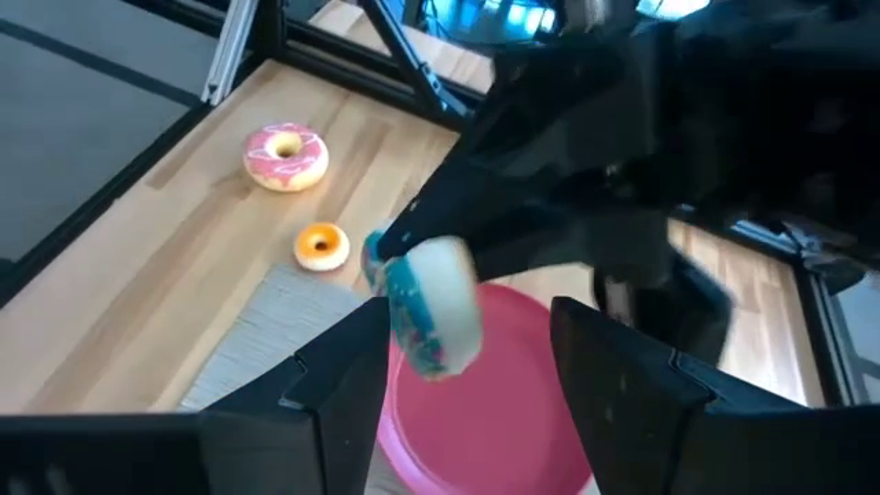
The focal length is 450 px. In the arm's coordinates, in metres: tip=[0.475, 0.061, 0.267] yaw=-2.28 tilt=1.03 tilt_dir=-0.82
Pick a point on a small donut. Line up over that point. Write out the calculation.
Small donut: at (428, 314)
Spot straight below the gripper: (481, 323)
Gap right in the picture ≈ -0.014 m
Gap up in the picture ≈ -0.003 m
Picture right, in the arm's axes = (cos(yaw), sin(yaw)) = (cos(-2.28), sin(-2.28)) = (-0.651, -0.759)
Picture up, in the arm's axes = (-sin(yaw), cos(yaw)) = (0.759, -0.651)
Move = gap right × picture right + gap up × picture up = -0.014 × (-0.651, -0.759) + (-0.003) × (0.759, -0.651) = (0.007, 0.013) m
Target = tip + move = (0.475, 0.061) + (0.007, 0.013) = (0.482, 0.074) m
Distance to move = √(0.007² + 0.013²) = 0.015 m
Lined up before the move (within 0.02 m)? 0.015 < 0.02, so yes
